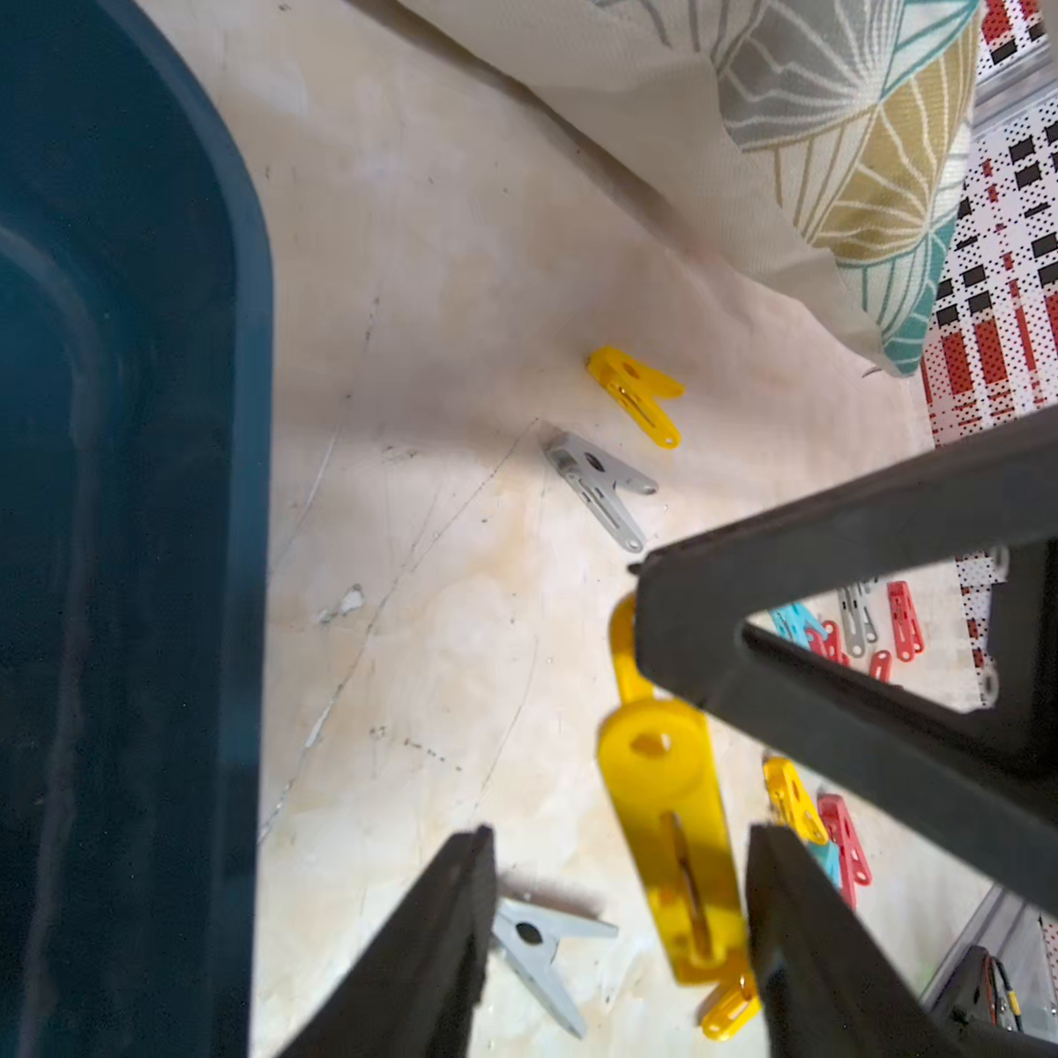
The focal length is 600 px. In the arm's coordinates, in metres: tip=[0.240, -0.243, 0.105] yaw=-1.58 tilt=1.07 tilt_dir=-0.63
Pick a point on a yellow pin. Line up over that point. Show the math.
Yellow pin: at (662, 786)
Going straight down, the gripper lands at: (616, 859)
Offset right in the image ~ -0.008 m (as if seen from straight overhead; perspective puts the point's pixel right of the landing spot)
Offset up in the image ~ 0.011 m
Image right, in the arm's axes = (cos(yaw), sin(yaw)) = (cos(-1.58), sin(-1.58)) = (-0.009, -1.000)
Image up, in the arm's axes = (-sin(yaw), cos(yaw)) = (1.000, -0.009)
Move = offset right * image right + offset up * image up = -0.008 * (-0.009, -1.000) + 0.011 * (1.000, -0.009) = (0.011, 0.008) m
Target = tip + move = (0.240, -0.243) + (0.011, 0.008) = (0.251, -0.235) m
Length of the move = sqrt(0.011**2 + 0.008**2) = 0.014 m
Lined up before moving (within 0.02 m)? 0.014 < 0.02, so yes
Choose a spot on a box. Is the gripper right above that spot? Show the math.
Box: at (252, 460)
Going straight down, the gripper lands at: (616, 859)
Offset right in the image ~ -0.054 m
Offset up in the image ~ 0.057 m
Image right, in the arm's axes = (cos(yaw), sin(yaw)) = (cos(-1.58), sin(-1.58)) = (-0.009, -1.000)
Image up, in the arm's axes = (-sin(yaw), cos(yaw)) = (1.000, -0.009)
Move = offset right * image right + offset up * image up = -0.054 * (-0.009, -1.000) + 0.057 * (1.000, -0.009) = (0.057, 0.053) m
Target = tip + move = (0.240, -0.243) + (0.057, 0.053) = (0.297, -0.190) m
Length of the move = sqrt(0.057**2 + 0.053**2) = 0.078 m
Lined up (within 0.02 m)? 0.078 >= 0.02, so no
